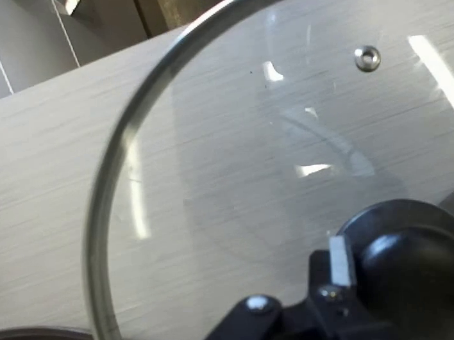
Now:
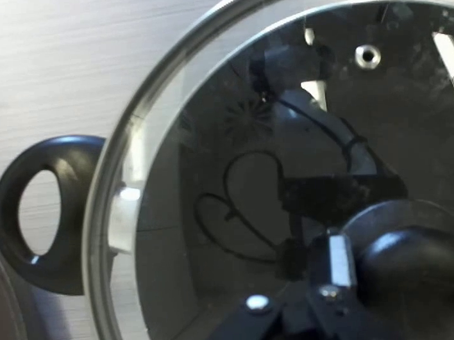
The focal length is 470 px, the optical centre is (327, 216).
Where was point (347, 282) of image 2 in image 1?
moved
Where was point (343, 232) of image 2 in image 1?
moved
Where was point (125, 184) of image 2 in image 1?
out of view
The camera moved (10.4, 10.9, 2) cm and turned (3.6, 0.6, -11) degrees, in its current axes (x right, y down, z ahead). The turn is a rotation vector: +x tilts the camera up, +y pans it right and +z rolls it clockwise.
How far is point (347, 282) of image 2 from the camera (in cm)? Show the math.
In image 1: it moved, so can't triangulate
Estimated depth ≈ 13.1 cm
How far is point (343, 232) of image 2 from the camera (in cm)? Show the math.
In image 1: it moved, so can't triangulate
Estimated depth ≈ 17.3 cm
